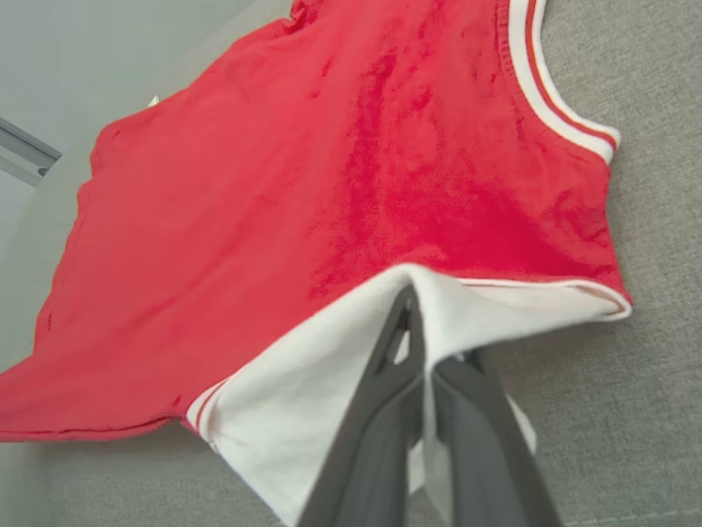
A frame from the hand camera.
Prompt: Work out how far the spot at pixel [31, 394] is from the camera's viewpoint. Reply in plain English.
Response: In camera coordinates, the spot at pixel [31, 394] has a depth of 31.8 cm.

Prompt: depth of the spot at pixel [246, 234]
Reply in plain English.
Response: The distance between the lens and the spot at pixel [246, 234] is 29.0 cm.

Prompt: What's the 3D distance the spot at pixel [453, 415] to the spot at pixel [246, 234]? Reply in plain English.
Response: The straight-line distance between the spot at pixel [453, 415] and the spot at pixel [246, 234] is 23.3 cm.

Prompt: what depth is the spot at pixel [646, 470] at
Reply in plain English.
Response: The camera's distance to the spot at pixel [646, 470] comes out to 14.8 cm.

